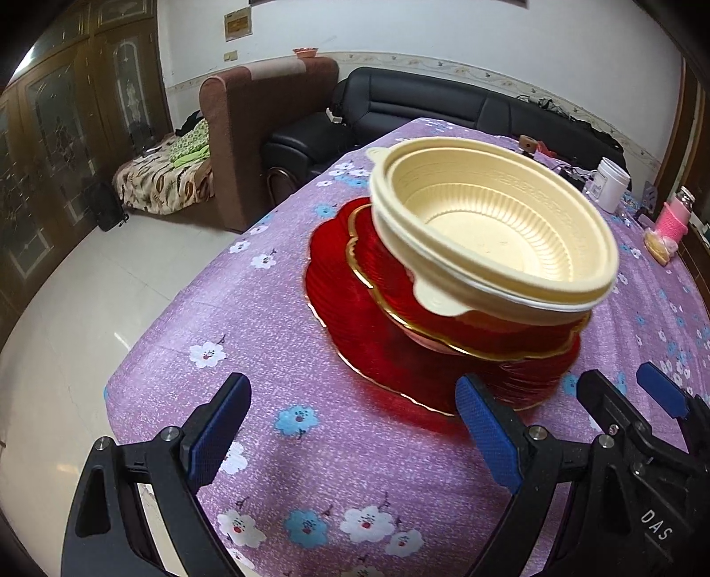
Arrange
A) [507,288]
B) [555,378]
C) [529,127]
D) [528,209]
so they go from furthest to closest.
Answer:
[529,127] → [528,209] → [555,378] → [507,288]

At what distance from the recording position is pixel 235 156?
1046 mm

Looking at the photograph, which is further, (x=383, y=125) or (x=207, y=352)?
(x=383, y=125)

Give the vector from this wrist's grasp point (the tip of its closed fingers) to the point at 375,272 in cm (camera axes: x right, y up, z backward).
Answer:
(1.1, 4.7, -0.3)

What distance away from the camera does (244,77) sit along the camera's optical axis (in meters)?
0.808

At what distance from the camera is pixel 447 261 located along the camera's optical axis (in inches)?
3.57

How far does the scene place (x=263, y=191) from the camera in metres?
1.330

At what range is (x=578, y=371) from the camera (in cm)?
16.4

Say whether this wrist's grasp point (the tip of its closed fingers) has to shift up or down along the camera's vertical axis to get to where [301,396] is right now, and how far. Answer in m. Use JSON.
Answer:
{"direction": "down", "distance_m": 0.023}

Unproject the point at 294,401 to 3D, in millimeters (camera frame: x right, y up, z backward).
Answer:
(-35, -61, -149)

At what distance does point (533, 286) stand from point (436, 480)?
0.364 ft

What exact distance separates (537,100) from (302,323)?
1.807 metres

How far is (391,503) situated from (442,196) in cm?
19.3

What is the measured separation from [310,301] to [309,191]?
0.205 m

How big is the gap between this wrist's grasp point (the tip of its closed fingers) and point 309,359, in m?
0.049

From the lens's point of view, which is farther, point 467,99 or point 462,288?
point 467,99

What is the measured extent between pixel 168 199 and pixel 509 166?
1.839m

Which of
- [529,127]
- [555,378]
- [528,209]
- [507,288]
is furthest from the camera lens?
[529,127]

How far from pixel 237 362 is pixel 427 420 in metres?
0.124

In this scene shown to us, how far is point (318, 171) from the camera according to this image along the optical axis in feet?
3.671

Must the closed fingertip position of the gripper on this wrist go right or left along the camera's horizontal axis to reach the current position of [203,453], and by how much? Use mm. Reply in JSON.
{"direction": "left", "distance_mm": 45}

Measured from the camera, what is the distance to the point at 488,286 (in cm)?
8.6

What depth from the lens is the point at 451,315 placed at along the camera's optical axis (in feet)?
0.309

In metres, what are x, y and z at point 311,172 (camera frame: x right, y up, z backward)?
(-0.193, 0.569, -1.142)

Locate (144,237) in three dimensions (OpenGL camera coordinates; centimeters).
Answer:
(-148.5, 42.6, -148.1)

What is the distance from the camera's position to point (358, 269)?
0.134 m
